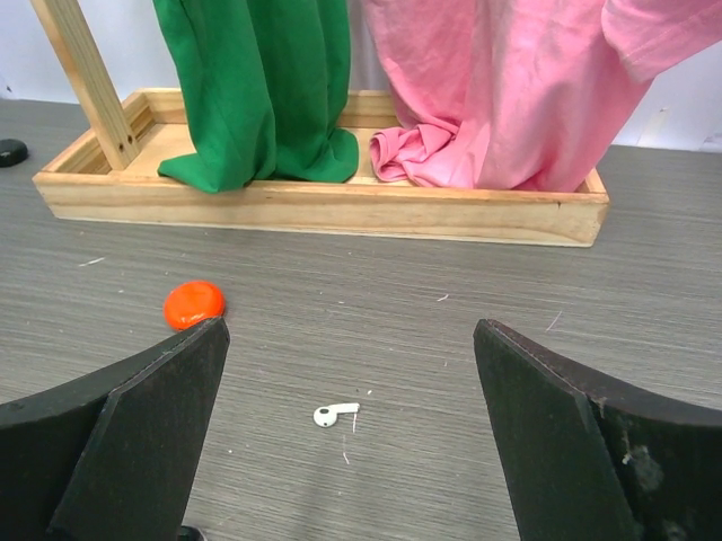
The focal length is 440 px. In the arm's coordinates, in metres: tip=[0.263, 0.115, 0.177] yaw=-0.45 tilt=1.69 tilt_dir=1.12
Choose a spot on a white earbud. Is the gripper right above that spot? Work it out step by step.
White earbud: pixel (324, 416)
Where the gripper would land: (362, 511)
Error right in the picture ≈ -0.026 m
Error up in the picture ≈ 0.058 m
Picture right, in the arm's axes = (cos(yaw), sin(yaw)) = (cos(-0.45), sin(-0.45)) = (0.900, -0.435)
Picture up, in the arm's axes = (-sin(yaw), cos(yaw)) = (0.435, 0.900)
Move = error right * picture right + error up * picture up = -0.026 * (0.900, -0.435) + 0.058 * (0.435, 0.900) = (0.002, 0.064) m
Goal = tip + move = (0.263, 0.115) + (0.002, 0.064) = (0.265, 0.179) m
Distance to move = sqrt(0.002^2 + 0.064^2) = 0.064 m
Lined up (within 0.02 m)? 0.064 >= 0.02, so no
